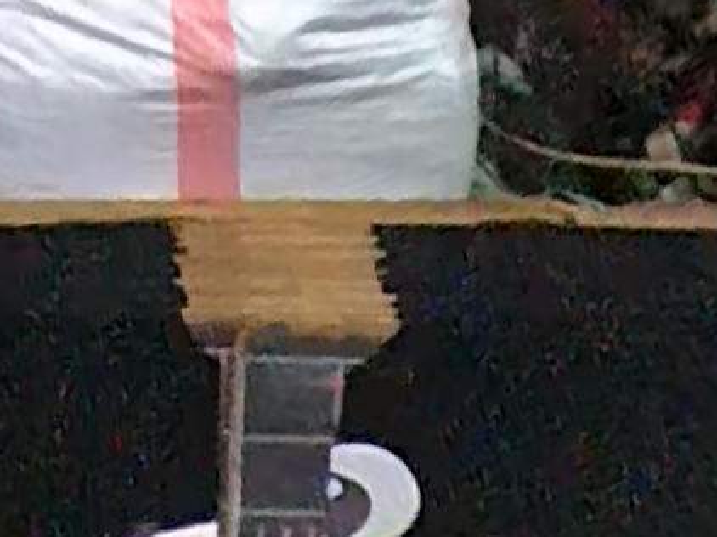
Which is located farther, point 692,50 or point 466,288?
point 692,50

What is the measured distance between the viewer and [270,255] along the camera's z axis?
134.2 centimetres

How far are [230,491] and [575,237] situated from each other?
46.0 centimetres

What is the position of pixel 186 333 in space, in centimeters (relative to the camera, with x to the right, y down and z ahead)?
(-17.8, 6.8, 130.0)

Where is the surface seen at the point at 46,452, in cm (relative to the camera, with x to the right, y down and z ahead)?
(-34.7, 20.6, 139.6)

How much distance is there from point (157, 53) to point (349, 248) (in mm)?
304

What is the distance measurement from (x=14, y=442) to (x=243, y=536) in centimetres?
27.5

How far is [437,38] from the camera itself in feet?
4.422

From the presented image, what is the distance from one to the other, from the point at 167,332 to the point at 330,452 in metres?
0.220

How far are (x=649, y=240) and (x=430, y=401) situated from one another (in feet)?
0.933

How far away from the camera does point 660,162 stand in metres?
1.902

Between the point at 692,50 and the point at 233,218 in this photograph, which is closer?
the point at 233,218

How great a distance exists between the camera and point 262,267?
1337 mm

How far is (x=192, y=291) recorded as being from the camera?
1.280 meters

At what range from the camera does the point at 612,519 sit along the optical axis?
1477 millimetres

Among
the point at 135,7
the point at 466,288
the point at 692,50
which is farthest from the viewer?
the point at 692,50

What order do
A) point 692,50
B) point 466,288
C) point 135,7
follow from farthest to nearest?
point 692,50
point 466,288
point 135,7

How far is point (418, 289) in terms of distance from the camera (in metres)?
1.376

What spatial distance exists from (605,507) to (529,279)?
29.2 cm

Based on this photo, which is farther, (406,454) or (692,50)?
(692,50)

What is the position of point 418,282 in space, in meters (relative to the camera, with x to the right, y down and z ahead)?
(0.064, 0.015, 1.383)

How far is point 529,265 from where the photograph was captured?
53.90 inches

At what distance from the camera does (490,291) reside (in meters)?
1.367
